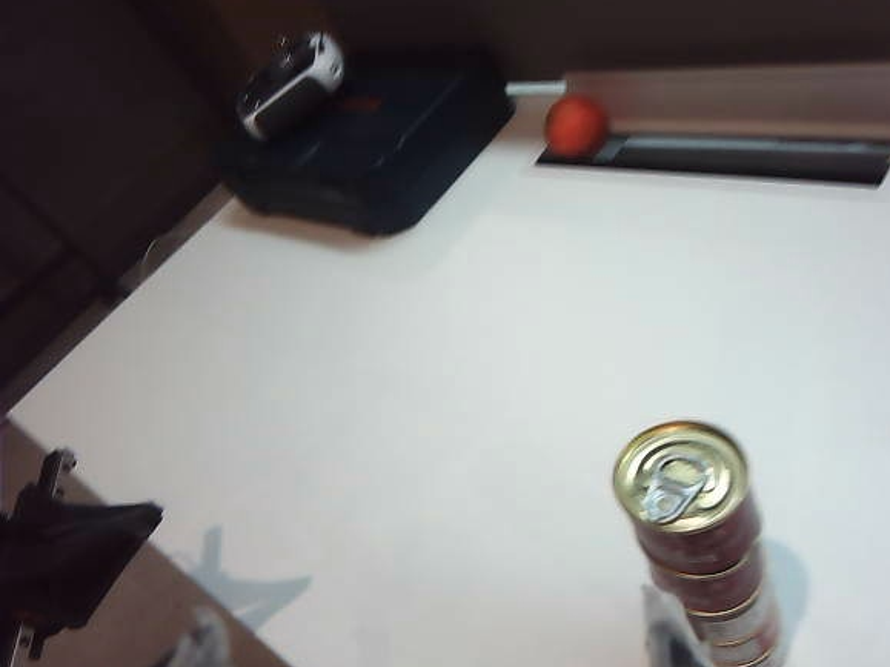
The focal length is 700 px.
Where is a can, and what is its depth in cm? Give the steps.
Location: (681, 474)
Endpoints: (656, 426), (725, 570)
Span in pixels = sqrt((725 - 656)^2 + (570 - 426)^2) = 160 px
True span ≈ 6.5 cm
Distance = focal length * true span / span in pixels = 700 * 6.5 / 160 = 28.4 cm
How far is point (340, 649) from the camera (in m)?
0.507
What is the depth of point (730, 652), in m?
0.352
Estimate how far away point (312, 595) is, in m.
0.548
